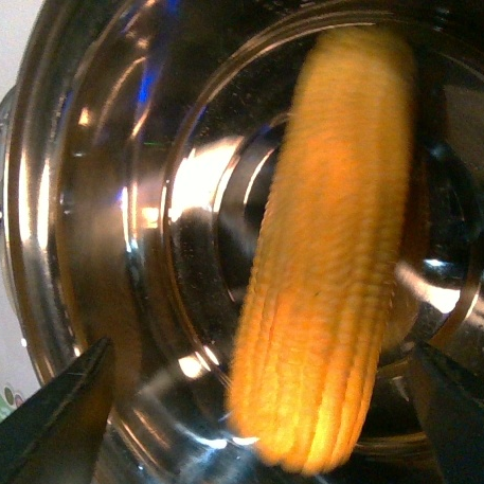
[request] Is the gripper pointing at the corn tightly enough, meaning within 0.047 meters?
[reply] yes
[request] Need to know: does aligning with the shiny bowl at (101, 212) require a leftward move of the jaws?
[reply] yes
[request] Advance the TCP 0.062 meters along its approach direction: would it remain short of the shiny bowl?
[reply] yes
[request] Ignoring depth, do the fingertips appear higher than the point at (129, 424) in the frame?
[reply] yes
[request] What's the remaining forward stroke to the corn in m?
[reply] about 0.044 meters
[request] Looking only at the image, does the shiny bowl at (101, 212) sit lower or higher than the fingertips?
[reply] higher
